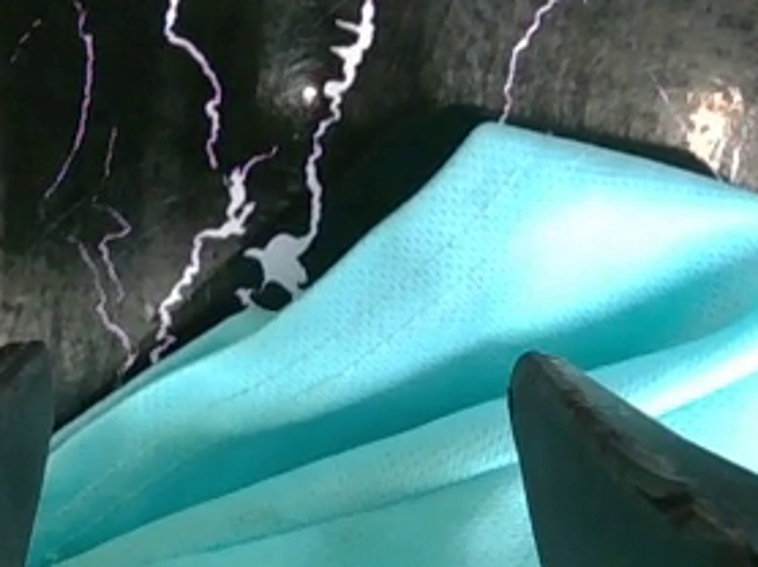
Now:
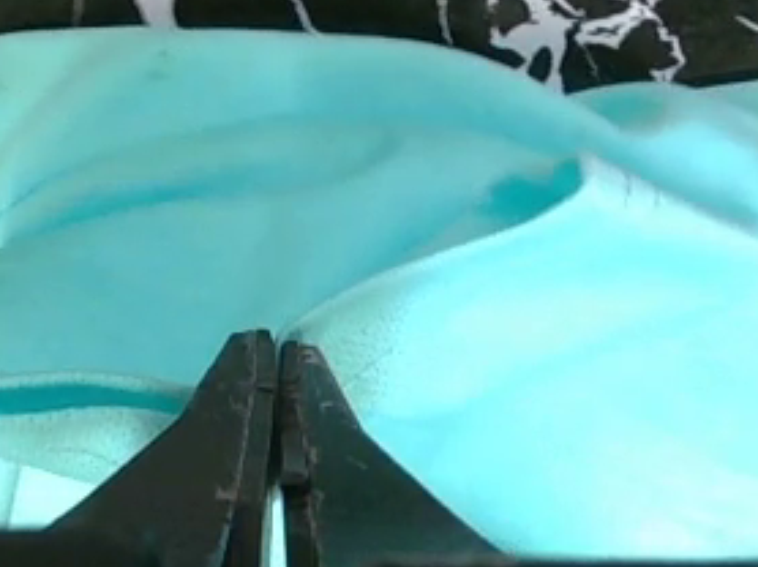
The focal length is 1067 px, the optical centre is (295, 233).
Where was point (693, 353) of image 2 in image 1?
out of view
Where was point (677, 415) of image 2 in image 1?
out of view
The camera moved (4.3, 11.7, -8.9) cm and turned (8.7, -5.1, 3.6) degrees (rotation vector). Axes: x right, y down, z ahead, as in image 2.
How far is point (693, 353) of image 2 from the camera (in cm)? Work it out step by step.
Same point in image 1: out of view, so can't triangulate
Estimated depth ≈ 25.3 cm
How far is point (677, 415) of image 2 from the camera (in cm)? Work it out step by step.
Same point in image 1: out of view, so can't triangulate
Estimated depth ≈ 25.9 cm
